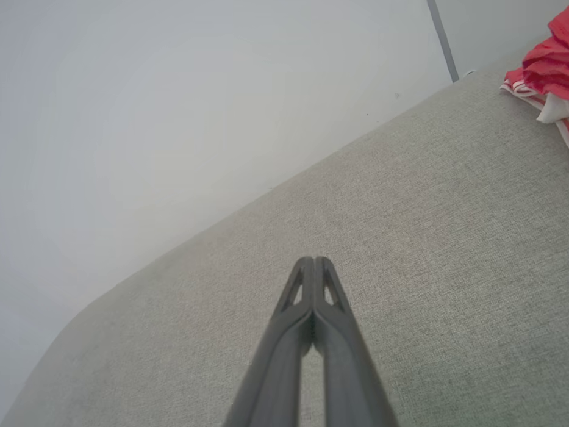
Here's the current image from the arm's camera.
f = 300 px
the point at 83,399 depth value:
0.338 m
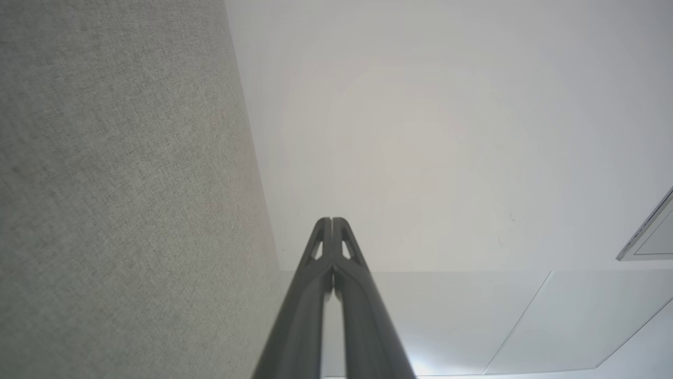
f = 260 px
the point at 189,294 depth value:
0.207 m
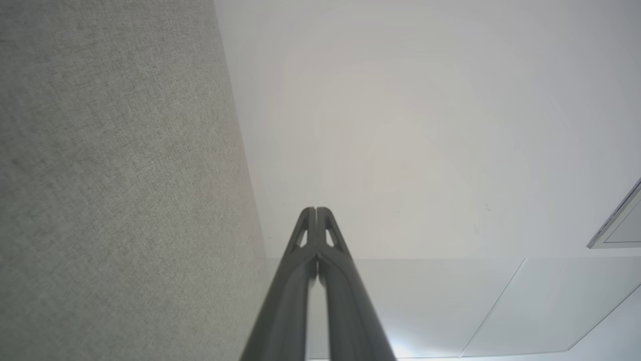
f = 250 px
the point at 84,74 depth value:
0.126 m
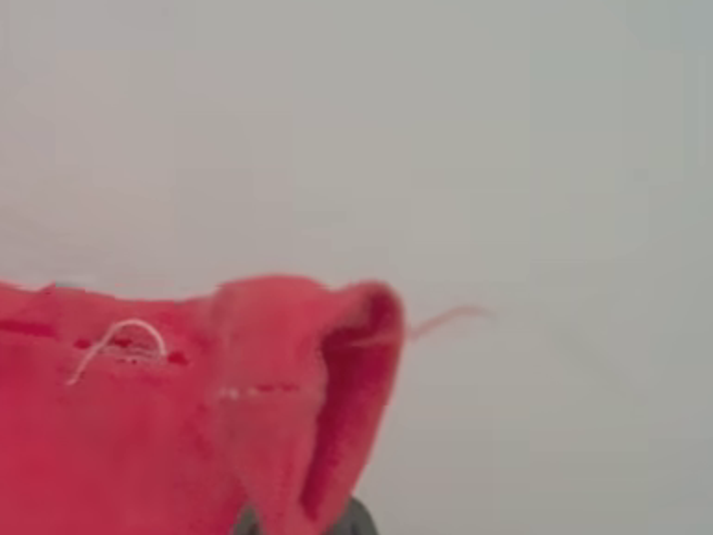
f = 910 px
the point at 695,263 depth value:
0.225 m
